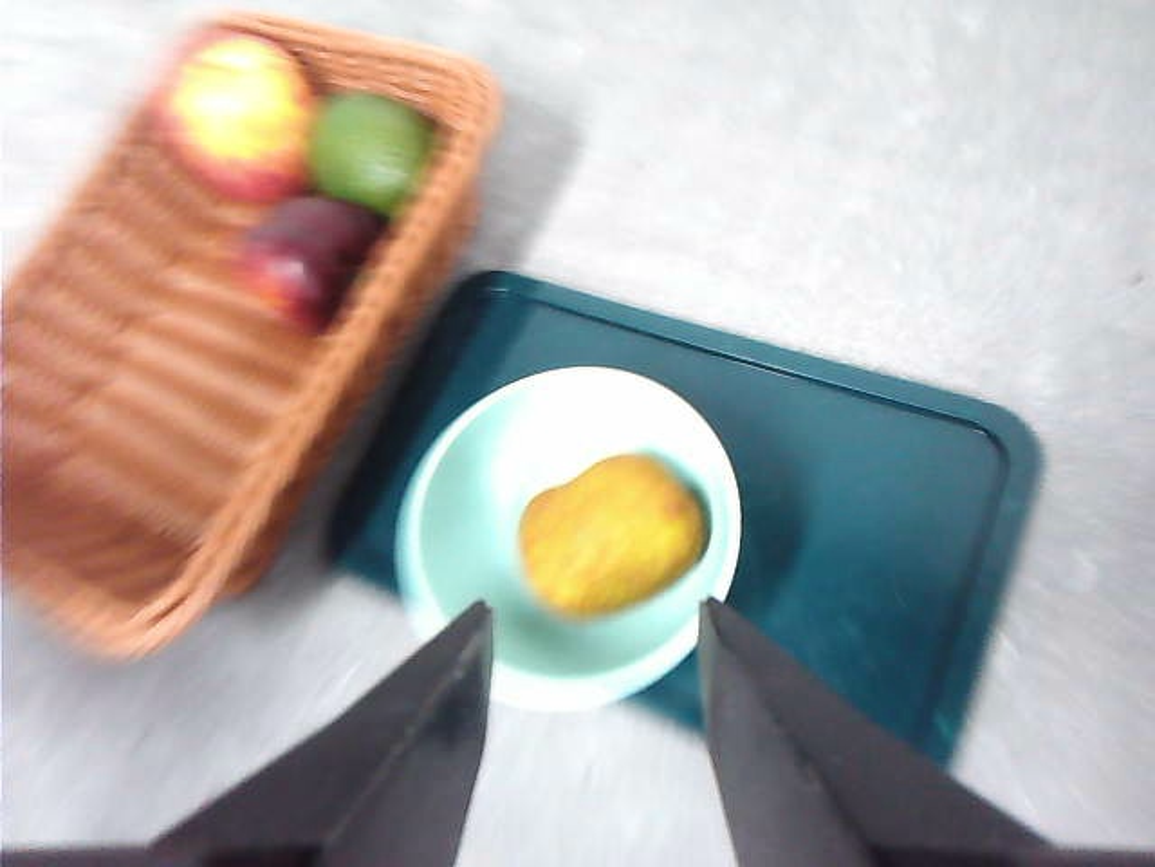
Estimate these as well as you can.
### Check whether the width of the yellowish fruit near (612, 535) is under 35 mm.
nope

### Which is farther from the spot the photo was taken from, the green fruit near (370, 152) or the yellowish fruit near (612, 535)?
The more distant is the green fruit.

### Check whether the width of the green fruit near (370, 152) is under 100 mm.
yep

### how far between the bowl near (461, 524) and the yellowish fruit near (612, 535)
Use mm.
I get 64 mm.

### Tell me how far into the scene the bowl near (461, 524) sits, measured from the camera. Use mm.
I'd estimate 314 mm.

